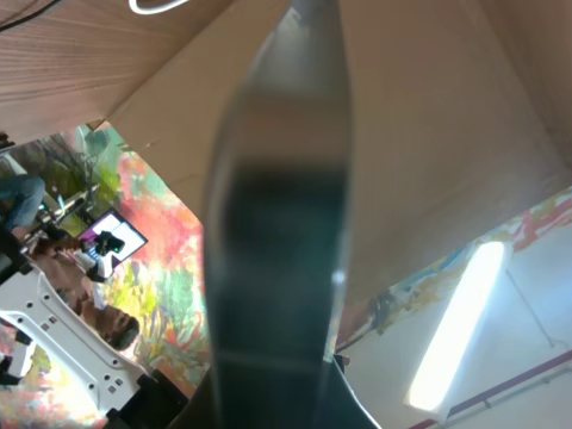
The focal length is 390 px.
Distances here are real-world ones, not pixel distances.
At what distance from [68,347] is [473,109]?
31.94 inches

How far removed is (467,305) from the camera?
6.566 ft

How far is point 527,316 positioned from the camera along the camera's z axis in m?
2.139

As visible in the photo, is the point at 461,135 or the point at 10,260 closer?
the point at 10,260

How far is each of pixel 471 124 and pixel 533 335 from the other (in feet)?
5.911

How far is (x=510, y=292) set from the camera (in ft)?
7.205

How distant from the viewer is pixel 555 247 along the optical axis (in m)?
2.188

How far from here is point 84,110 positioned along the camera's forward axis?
68.7 cm

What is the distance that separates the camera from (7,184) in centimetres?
136.8

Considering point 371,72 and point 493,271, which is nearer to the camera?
point 371,72

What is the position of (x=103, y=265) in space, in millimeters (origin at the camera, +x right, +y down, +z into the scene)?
(-879, 243, 1806)

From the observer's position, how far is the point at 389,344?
2.598 m

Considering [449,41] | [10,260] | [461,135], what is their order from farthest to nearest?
1. [461,135]
2. [449,41]
3. [10,260]

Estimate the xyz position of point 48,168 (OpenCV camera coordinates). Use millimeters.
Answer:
(-1204, -232, 1884)

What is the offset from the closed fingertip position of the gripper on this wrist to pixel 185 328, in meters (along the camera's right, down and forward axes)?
(-0.692, 0.752, 2.536)

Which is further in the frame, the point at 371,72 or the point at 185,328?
the point at 185,328

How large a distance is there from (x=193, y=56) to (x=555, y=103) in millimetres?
713

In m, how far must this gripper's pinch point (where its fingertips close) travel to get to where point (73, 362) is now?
0.421

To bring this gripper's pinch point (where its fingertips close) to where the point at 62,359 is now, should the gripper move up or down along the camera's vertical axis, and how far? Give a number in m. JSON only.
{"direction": "down", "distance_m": 0.128}

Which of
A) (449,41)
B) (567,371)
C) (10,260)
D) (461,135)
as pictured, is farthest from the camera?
(567,371)

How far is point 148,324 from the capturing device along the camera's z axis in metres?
2.599

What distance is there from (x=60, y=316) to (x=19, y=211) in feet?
3.982

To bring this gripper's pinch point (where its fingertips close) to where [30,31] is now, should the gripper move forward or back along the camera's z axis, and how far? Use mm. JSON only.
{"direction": "forward", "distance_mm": 247}

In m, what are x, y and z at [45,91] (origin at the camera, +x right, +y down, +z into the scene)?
(-0.314, -0.161, 0.485)

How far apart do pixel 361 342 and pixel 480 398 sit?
0.800m

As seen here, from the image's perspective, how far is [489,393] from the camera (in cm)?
206.6

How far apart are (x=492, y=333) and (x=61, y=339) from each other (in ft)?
7.533
